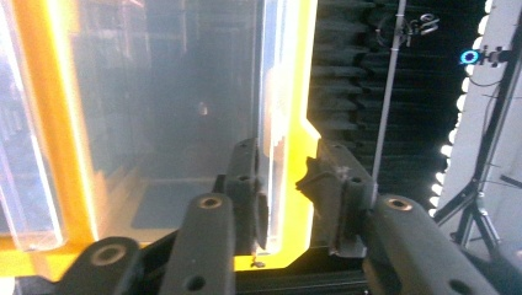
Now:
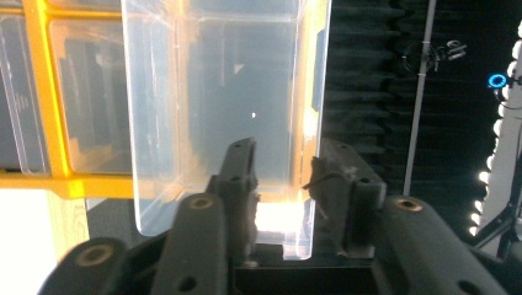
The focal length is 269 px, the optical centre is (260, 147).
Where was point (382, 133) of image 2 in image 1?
[354, 109]
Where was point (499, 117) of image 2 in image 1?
[462, 92]
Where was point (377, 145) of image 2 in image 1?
[349, 121]
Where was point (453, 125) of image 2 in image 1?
[422, 101]
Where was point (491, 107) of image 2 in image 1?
[457, 83]
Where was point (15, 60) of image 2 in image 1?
out of view
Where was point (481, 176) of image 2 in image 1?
[444, 149]
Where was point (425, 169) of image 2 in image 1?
[394, 144]
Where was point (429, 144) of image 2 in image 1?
[398, 120]
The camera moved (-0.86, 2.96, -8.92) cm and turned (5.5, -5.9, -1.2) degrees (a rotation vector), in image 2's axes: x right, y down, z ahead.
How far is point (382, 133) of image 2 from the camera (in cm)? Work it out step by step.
Match in image 1: (354, 109)
Lens distortion: small
Corrected for the turn = (354, 109) rotated by (-5.5, 5.9, 1.2) degrees = (386, 136)
Parallax in x = 386 - 382 = 4 px, too small to triangulate
Depth: about 219.6 cm
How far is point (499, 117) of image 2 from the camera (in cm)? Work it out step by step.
Match in image 1: (462, 92)
Lens distortion: small
Corrected for the turn = (462, 92) rotated by (-5.5, 5.9, 1.2) degrees = (506, 120)
Parallax in x = 506 - 499 = 7 px, too small to triangulate
Depth: about 217.1 cm
